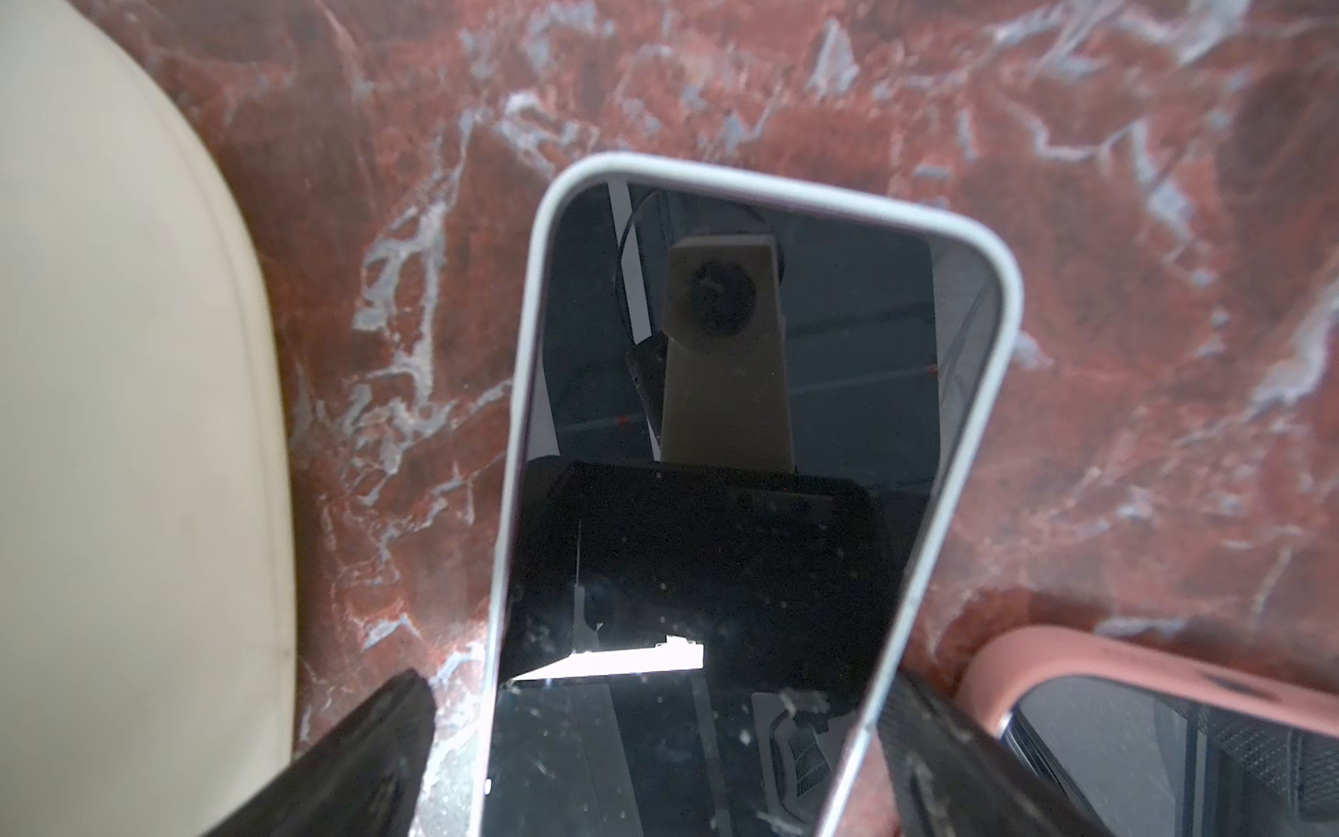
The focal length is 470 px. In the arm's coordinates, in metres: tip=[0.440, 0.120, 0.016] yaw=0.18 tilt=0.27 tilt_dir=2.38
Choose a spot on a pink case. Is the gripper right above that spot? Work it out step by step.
Pink case: at (1159, 725)
Going straight down, the gripper lands at: (660, 670)
Gap right in the image ≈ 0.091 m
Gap up in the image ≈ 0.003 m
Image right, in the arm's axes = (cos(yaw), sin(yaw)) = (cos(0.18), sin(0.18)) = (0.984, 0.179)
Image up, in the arm's axes = (-sin(yaw), cos(yaw)) = (-0.179, 0.984)
Move = gap right × image right + gap up × image up = 0.091 × (0.984, 0.179) + 0.003 × (-0.179, 0.984) = (0.089, 0.019) m
Goal = tip + move = (0.440, 0.120) + (0.089, 0.019) = (0.529, 0.139) m
Distance to move = √(0.089² + 0.019²) = 0.091 m
Lined up (within 0.02 m)? 0.091 ≥ 0.02, so no
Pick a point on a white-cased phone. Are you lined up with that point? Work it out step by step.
White-cased phone: at (724, 363)
Going straight down, the gripper lands at: (660, 670)
Gap right in the image ≈ 0.011 m
Gap up in the image ≈ 0.061 m
Image right, in the arm's axes = (cos(yaw), sin(yaw)) = (cos(0.18), sin(0.18)) = (0.984, 0.179)
Image up, in the arm's axes = (-sin(yaw), cos(yaw)) = (-0.179, 0.984)
Move = gap right × image right + gap up × image up = 0.011 × (0.984, 0.179) + 0.061 × (-0.179, 0.984) = (0.000, 0.062) m
Goal = tip + move = (0.440, 0.120) + (0.000, 0.062) = (0.440, 0.182) m
Distance to move = √(0.000² + 0.062²) = 0.062 m
Lined up (within 0.02 m)? 0.062 ≥ 0.02, so no
